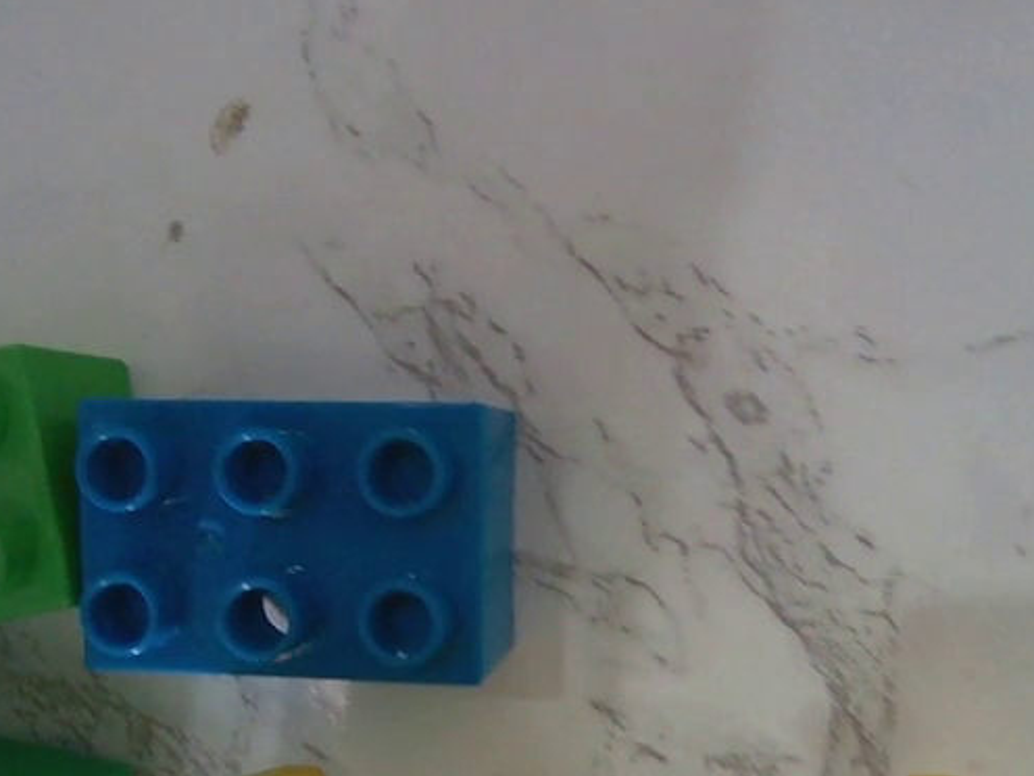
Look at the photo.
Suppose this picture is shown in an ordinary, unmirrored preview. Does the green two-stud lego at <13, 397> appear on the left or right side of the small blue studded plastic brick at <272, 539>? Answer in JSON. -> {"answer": "left"}
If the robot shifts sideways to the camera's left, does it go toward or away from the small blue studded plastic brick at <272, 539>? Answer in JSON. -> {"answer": "toward"}
